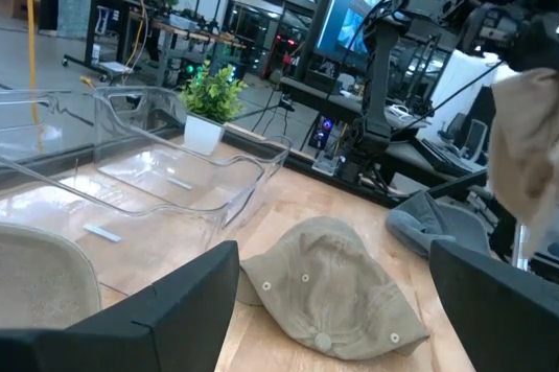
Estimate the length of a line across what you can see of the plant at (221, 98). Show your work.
Physical size ≈ 10.0 cm
Opposite edges: (196, 75), (237, 113)
Apparent size = √((237 − 196)² + (113 − 75)²) = 56 px
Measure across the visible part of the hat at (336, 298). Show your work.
Physical size ≈ 10.5 cm
Opposite edges: (289, 336), (379, 266)
Apparent size = √((379 − 289)² + (336 − 266)²) = 114 px
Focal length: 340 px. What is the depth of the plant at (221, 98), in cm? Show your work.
Distance = focal length × physical size / apparent size = 340 × 10.0 / 56 = 60.7 cm
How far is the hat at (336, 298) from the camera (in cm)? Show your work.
Distance = focal length × physical size / apparent size = 340 × 10.5 / 114 = 31.3 cm
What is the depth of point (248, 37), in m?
4.314
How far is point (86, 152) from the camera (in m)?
0.463
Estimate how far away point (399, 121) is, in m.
1.237
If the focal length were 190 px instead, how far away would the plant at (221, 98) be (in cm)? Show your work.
Distance = focal length × physical size / apparent size = 190 × 10.0 / 56 = 33.9 cm
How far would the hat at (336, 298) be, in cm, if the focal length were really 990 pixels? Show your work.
Distance = focal length × physical size / apparent size = 990 × 10.5 / 114 = 91.2 cm
